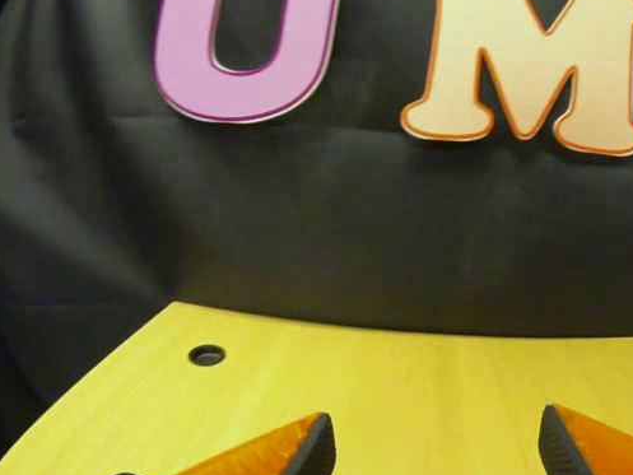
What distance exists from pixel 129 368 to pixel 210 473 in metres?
0.45

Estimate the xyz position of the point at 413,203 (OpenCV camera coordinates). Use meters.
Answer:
(0.118, -0.049, 0.492)

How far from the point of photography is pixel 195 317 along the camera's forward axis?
0.61 m

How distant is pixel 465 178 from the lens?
465mm

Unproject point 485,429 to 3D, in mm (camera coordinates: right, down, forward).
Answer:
(162, 231, 356)

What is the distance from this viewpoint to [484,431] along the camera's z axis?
352 millimetres

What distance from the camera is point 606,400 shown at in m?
0.36

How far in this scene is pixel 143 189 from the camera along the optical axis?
1.853 feet

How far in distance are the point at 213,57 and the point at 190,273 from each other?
341mm

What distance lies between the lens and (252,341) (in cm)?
55.0

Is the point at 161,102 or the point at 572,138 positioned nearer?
the point at 572,138

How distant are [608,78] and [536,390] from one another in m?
0.46

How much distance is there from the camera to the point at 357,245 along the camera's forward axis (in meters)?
0.53

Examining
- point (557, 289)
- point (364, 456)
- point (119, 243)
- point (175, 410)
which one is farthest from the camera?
point (119, 243)

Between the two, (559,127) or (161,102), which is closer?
(559,127)

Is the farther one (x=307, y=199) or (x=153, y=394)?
(x=307, y=199)

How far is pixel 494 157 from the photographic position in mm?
447

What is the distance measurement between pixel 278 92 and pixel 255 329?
367 millimetres

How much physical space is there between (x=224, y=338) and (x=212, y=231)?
16.8cm

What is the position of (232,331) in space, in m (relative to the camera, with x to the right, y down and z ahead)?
(-0.129, 0.151, 0.578)

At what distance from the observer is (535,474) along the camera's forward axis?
27.9cm

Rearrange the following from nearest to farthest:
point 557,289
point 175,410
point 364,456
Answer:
point 364,456 < point 175,410 < point 557,289

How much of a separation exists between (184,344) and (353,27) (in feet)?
1.66
